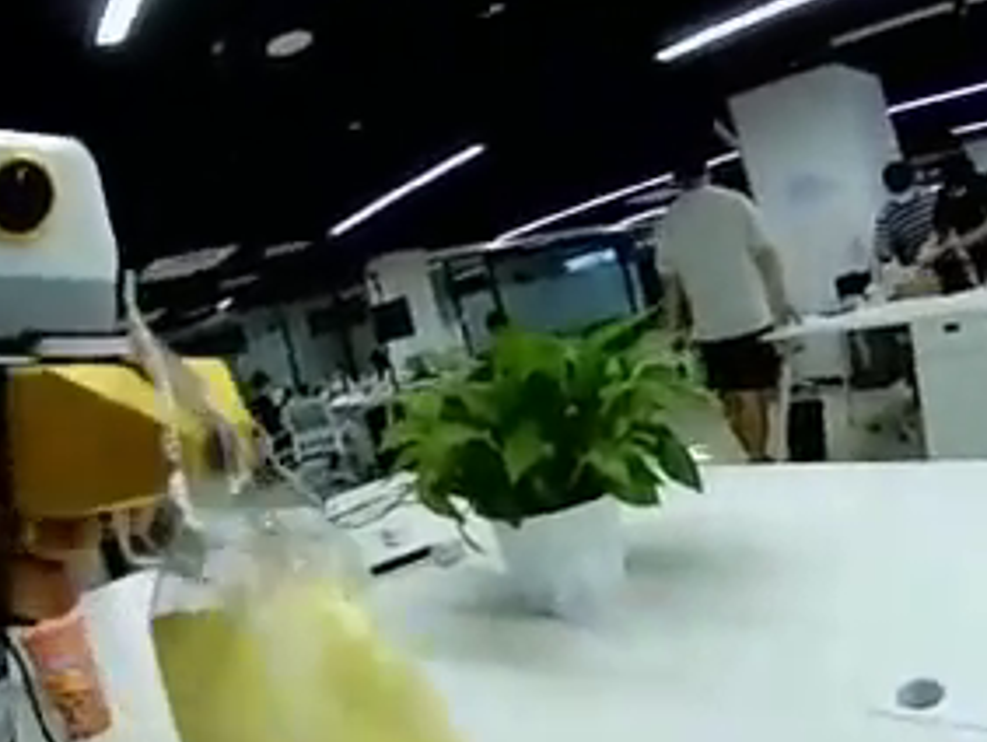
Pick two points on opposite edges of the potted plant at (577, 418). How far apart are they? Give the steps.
True size: about 29.9 cm
Endpoints: (480, 519), (662, 331)
Size in pixels = sqrt((662 - 480)^2 + (519 - 331)^2) = 262 px
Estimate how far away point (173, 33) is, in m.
2.725
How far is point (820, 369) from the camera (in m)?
4.023
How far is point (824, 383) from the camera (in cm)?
405.1
